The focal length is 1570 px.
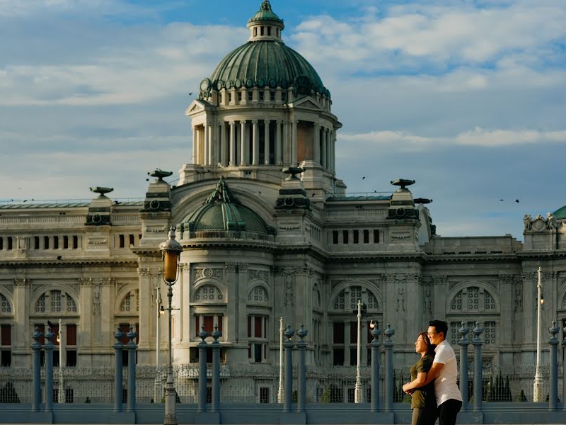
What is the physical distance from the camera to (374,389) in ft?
238

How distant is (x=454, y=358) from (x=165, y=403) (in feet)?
99.9

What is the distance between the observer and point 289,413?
7344 centimetres

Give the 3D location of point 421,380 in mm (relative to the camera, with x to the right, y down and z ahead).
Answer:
(3298, 4006, 37404)

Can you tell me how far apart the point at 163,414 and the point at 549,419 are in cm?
1809

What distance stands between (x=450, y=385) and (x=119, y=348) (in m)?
39.2

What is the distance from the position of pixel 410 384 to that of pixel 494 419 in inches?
1425

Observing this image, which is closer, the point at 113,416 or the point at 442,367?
the point at 442,367

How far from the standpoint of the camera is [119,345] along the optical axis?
7500 centimetres

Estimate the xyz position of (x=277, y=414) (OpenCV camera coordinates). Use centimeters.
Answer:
(-25, 953, 7394)

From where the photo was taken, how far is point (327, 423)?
73.0 metres

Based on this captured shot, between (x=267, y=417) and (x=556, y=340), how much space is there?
14107 mm

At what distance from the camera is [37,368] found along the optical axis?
7478cm

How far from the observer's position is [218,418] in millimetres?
72977

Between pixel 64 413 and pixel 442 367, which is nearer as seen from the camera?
pixel 442 367

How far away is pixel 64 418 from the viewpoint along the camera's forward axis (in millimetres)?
75040

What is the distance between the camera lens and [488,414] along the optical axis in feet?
239

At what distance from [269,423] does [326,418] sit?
8.79 feet

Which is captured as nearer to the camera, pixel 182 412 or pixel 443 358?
pixel 443 358

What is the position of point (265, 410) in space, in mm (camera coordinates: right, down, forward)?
(-825, 9406, 74558)

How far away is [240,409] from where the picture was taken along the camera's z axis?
7624cm
